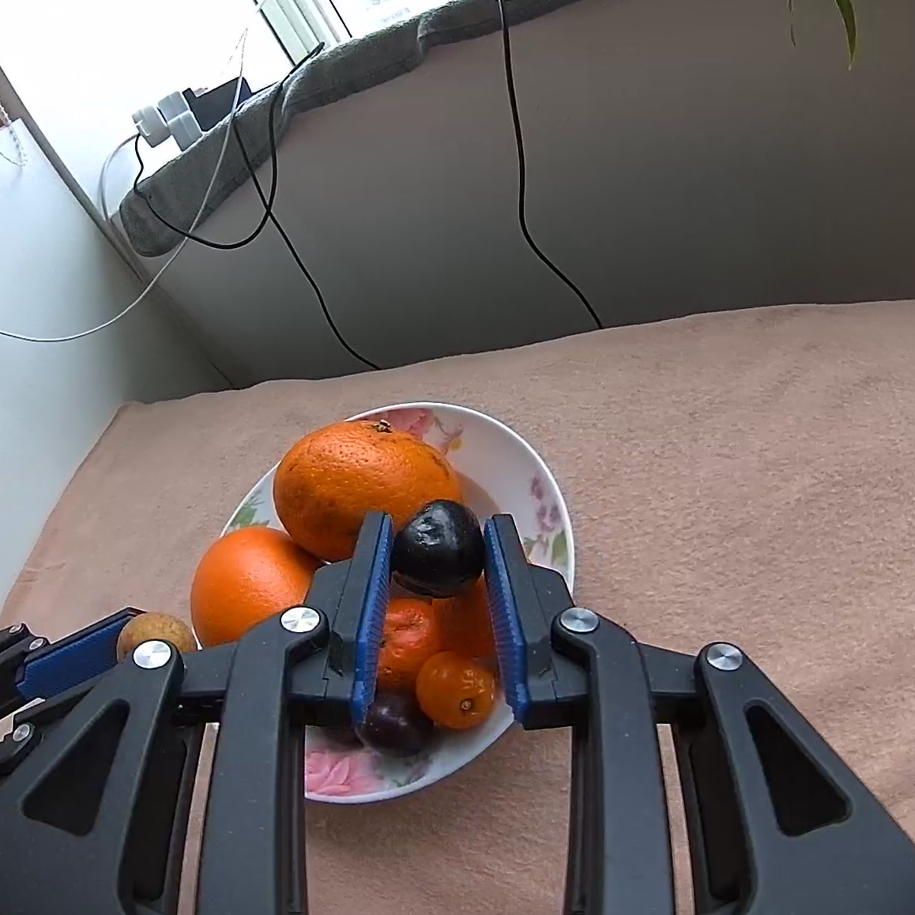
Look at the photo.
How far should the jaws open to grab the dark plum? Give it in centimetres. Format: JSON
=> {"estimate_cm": 2.5}
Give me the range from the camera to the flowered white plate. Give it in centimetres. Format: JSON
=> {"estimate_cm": 16.8}
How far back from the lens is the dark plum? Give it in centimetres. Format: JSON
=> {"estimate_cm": 11.0}
